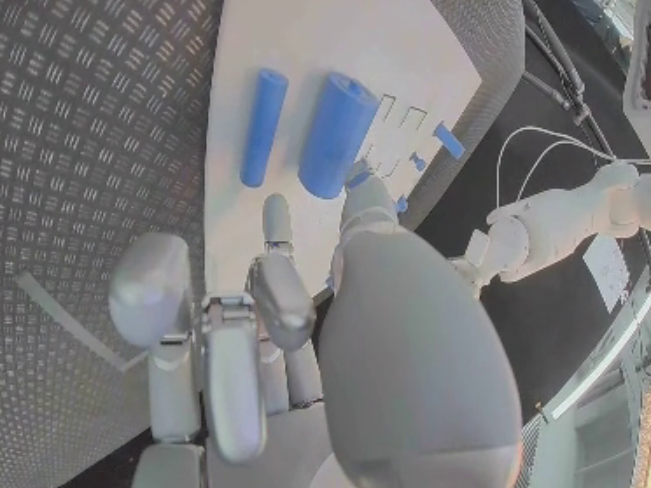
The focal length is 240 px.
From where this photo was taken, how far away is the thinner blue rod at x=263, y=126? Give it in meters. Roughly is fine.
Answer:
The thinner blue rod at x=263, y=126 has a depth from the camera of 0.10 m.
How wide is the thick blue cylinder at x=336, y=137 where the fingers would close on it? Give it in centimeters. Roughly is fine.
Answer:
Side to side, the width of the thick blue cylinder at x=336, y=137 is about 3 cm.
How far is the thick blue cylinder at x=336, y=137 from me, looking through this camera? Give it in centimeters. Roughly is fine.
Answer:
Seen from the camera, the thick blue cylinder at x=336, y=137 lies at a depth of 13 cm.
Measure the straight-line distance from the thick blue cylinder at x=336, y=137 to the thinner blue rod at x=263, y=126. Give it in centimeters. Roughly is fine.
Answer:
The estimated distance from the thinner blue rod at x=263, y=126 to the thick blue cylinder at x=336, y=137 is 5 cm.
